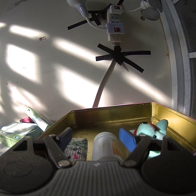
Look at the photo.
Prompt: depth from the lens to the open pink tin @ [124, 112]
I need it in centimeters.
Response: 38cm.

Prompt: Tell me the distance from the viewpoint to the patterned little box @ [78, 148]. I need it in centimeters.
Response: 17cm.

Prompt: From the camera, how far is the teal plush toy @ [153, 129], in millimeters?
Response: 164mm.

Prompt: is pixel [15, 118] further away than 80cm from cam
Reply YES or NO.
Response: NO.

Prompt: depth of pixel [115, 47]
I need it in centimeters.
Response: 40cm.

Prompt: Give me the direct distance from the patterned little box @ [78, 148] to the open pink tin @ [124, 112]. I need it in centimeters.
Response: 25cm.

